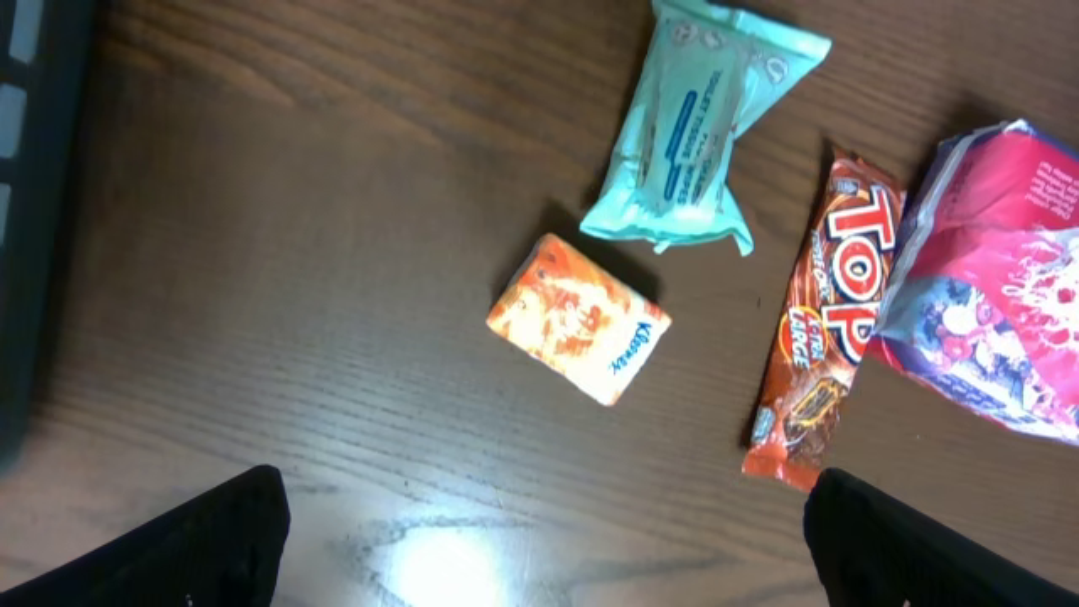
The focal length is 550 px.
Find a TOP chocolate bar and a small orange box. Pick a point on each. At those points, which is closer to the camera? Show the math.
TOP chocolate bar: pixel (828, 321), depth ≈ 28.6 cm
Small orange box: pixel (579, 317), depth ≈ 25.6 cm
Depths: 25.6 < 28.6
Closer: small orange box
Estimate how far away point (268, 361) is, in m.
0.272
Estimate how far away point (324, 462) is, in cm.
28.0
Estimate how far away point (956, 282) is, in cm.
25.2
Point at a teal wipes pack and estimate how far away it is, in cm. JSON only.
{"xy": [700, 125], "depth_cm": 24.3}
